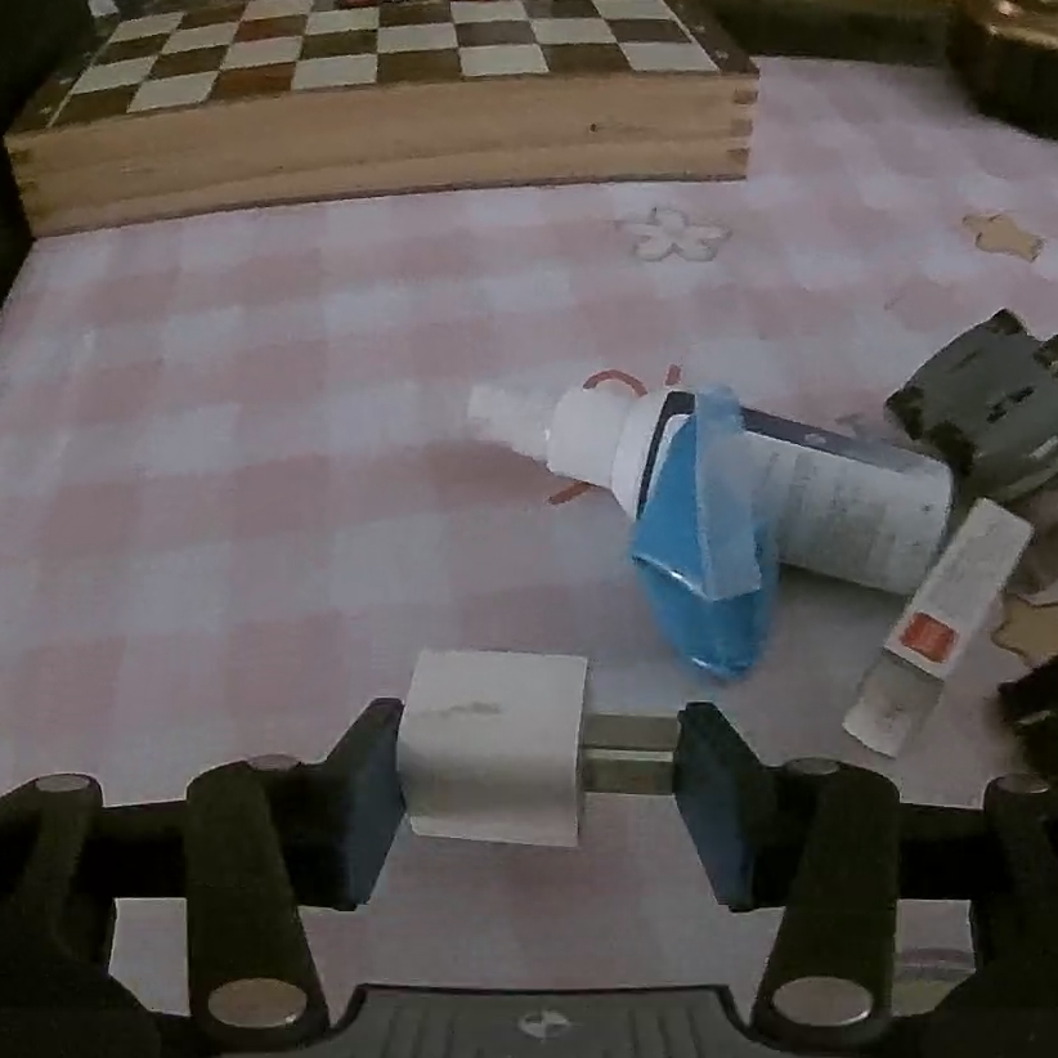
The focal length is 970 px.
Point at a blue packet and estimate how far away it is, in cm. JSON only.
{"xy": [699, 542], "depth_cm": 18.8}
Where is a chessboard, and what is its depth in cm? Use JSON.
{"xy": [563, 77], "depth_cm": 32.5}
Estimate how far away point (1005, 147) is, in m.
0.408
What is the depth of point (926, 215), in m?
0.353
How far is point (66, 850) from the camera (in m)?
0.077
